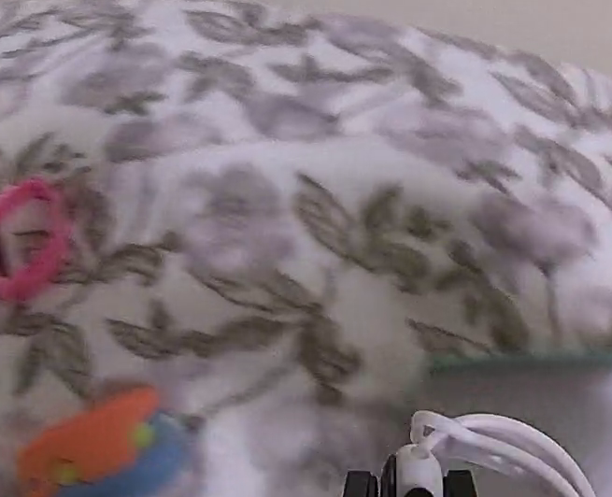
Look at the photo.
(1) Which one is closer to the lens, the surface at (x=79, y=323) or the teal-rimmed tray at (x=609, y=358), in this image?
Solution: teal-rimmed tray at (x=609, y=358)
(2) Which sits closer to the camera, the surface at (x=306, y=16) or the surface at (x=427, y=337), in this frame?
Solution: surface at (x=427, y=337)
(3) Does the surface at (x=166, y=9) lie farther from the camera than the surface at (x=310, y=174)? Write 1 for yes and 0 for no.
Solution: 1
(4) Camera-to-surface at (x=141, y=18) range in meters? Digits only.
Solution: 0.384
